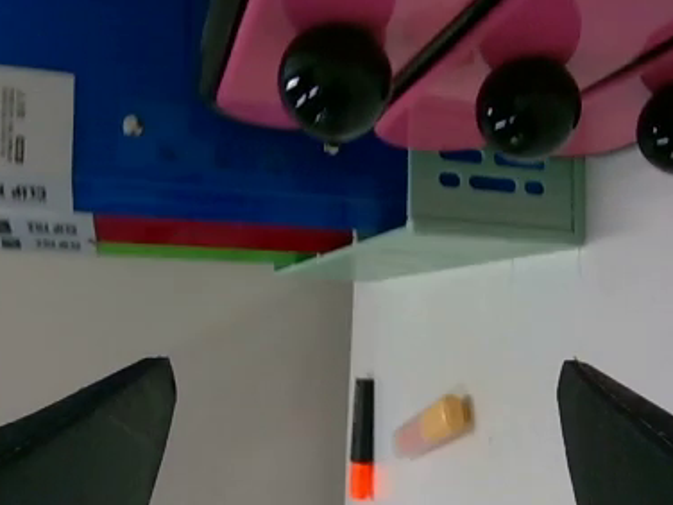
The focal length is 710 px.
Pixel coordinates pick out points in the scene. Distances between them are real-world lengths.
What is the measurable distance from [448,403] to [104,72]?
267 mm

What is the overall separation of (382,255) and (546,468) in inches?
5.76

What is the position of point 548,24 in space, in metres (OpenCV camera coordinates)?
(0.054, -0.058, 0.178)

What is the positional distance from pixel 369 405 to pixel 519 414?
0.825 ft

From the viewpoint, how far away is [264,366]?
71.7cm

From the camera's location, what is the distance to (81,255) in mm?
684

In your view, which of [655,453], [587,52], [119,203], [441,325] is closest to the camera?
[655,453]

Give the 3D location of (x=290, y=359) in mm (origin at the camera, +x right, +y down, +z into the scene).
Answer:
(-46, 110, 724)

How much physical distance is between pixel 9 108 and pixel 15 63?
0.018 m

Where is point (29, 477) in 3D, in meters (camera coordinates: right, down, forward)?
(-0.040, 0.030, 0.094)

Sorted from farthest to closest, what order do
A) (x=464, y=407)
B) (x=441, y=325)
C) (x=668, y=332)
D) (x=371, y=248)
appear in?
(x=441, y=325) → (x=464, y=407) → (x=371, y=248) → (x=668, y=332)

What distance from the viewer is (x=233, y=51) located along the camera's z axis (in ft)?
0.697

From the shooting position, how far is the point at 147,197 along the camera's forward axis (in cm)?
31.0

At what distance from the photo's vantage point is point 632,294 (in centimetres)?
29.0

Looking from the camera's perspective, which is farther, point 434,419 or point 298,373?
point 298,373

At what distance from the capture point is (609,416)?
11.2 centimetres

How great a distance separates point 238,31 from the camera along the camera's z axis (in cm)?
20.2

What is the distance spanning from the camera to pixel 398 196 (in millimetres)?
328

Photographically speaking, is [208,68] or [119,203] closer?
[208,68]

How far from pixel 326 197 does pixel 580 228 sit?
12.0cm

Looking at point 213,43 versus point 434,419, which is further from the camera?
point 434,419

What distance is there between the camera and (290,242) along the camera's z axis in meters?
0.433

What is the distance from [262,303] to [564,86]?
552 mm
